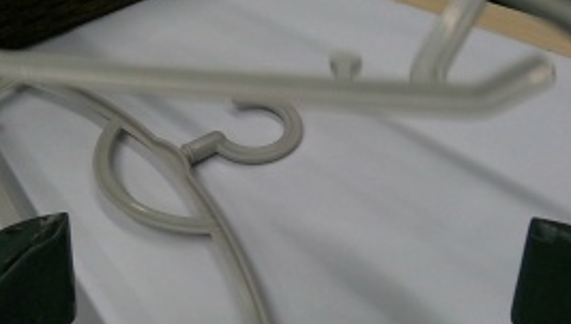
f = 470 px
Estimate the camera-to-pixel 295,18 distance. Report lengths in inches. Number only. 16.7
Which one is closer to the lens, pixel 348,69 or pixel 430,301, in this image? pixel 430,301
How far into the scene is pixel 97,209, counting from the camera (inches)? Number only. 10.2
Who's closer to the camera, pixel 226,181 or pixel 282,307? pixel 282,307
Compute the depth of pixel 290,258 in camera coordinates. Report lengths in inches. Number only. 9.3
